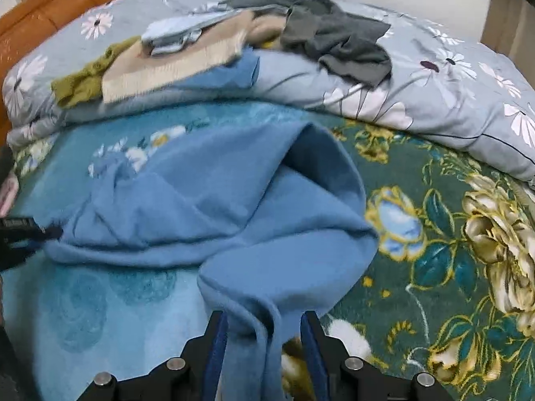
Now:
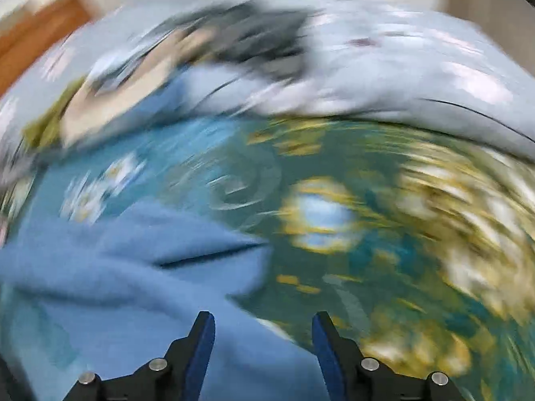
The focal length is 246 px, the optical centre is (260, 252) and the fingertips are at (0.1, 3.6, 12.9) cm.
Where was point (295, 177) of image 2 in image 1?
[370, 182]
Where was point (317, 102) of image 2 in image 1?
[391, 114]
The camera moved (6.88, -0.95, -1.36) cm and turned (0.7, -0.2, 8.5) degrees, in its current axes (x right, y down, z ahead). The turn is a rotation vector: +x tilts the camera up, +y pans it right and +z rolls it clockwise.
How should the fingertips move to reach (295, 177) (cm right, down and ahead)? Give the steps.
In image 1: (370, 182)
Lens distortion: too large to triangulate
Estimated depth ≈ 24.3 cm
Right of the camera ≈ 3.6 cm
Down from the camera ≈ -7.7 cm
Offset = (right, down, depth) - fingertips = (3.6, -7.7, 24.3) - (0.1, 3.6, 12.9) = (3.5, -11.3, 11.4) cm
If I closed now, would that point be between the fingertips? no
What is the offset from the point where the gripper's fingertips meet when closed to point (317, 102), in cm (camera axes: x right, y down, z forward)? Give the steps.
In image 1: (391, 114)
Lens distortion: too large to triangulate
Estimated depth ≈ 26.0 cm
Right of the camera ≈ 7.1 cm
Down from the camera ≈ -18.7 cm
Offset = (right, down, depth) - fingertips = (7.1, -18.7, 26.0) - (0.1, 3.6, 12.9) = (7.0, -22.3, 13.1) cm
If I closed now, would that point be between the fingertips? no
